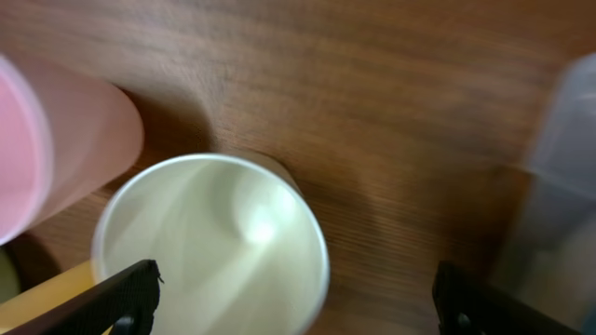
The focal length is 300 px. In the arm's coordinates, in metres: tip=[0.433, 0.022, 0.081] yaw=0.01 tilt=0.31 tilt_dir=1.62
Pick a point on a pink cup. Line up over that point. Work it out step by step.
Pink cup: at (71, 126)
Going straight down, the gripper lands at: (296, 251)
Error right in the image ≈ -0.082 m
Error up in the image ≈ 0.046 m
Image right, in the arm's axes = (cos(yaw), sin(yaw)) = (cos(0.01), sin(0.01)) = (1.000, 0.010)
Image up, in the arm's axes = (-sin(yaw), cos(yaw)) = (-0.010, 1.000)
Move = error right * image right + error up * image up = -0.082 * (1.000, 0.010) + 0.046 * (-0.010, 1.000) = (-0.082, 0.045) m
Goal = tip + move = (0.433, 0.022) + (-0.082, 0.045) = (0.351, 0.067) m
Distance to move = sqrt((-0.082)^2 + 0.045^2) = 0.094 m
Lined up before the move (within 0.02 m)? 0.094 >= 0.02, so no
